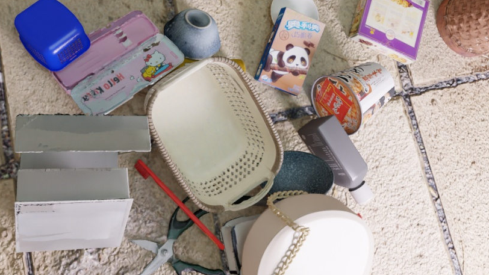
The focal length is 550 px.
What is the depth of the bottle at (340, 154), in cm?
103.7
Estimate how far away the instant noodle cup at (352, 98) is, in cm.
106.5
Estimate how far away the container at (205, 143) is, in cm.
92.2
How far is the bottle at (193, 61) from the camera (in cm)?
101.0
